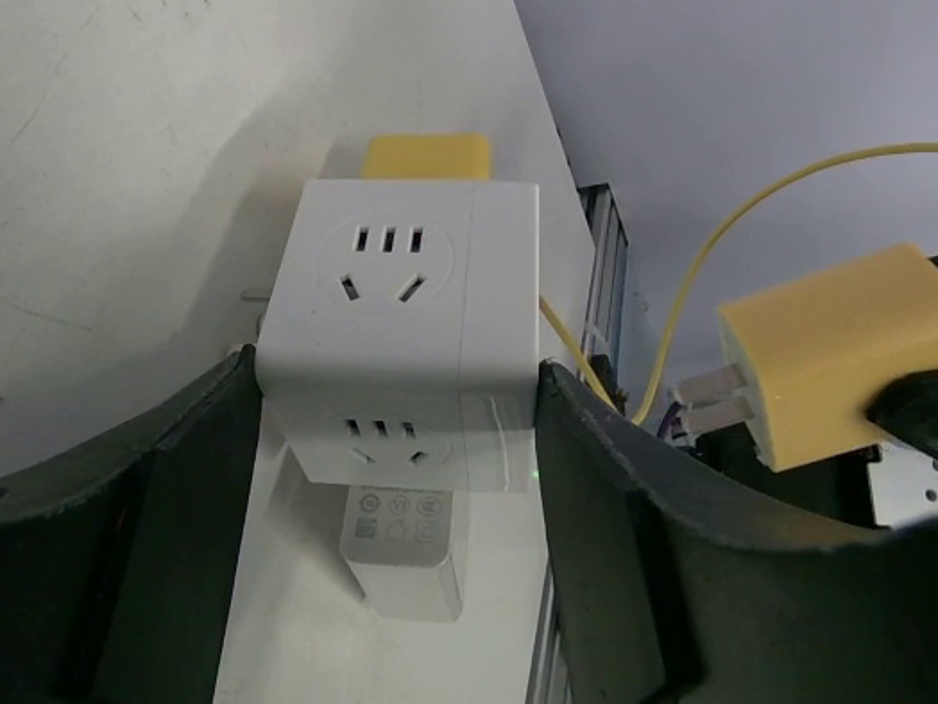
(1) Knock the white socket block seen at (398, 348) into the yellow plug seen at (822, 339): which way does the yellow plug go on camera, right or left?
A: right B: left
Solution: A
(2) Sweeping the yellow plug closer to the white socket block seen at (398, 348): fingers go on which side of the yellow plug, left or right, in the camera view?
A: right B: left
Solution: A
